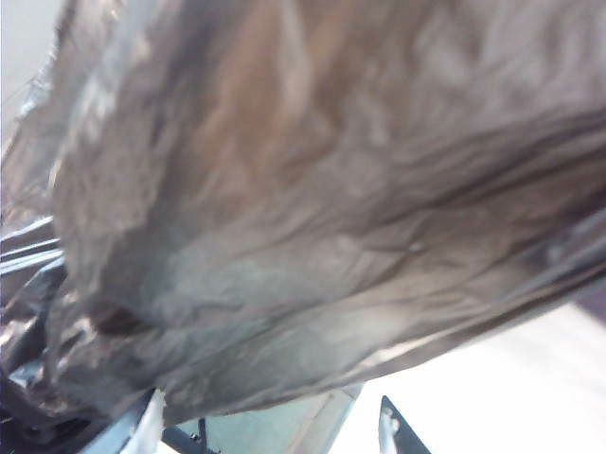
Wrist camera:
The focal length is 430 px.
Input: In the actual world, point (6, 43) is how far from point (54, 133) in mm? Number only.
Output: 2463
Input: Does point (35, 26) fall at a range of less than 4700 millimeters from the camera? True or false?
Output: true
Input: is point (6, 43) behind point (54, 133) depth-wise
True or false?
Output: true
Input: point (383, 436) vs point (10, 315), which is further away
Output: point (10, 315)
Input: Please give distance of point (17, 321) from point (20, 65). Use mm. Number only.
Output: 2584
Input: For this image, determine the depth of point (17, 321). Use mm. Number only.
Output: 174
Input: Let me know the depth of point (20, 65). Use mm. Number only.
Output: 2200
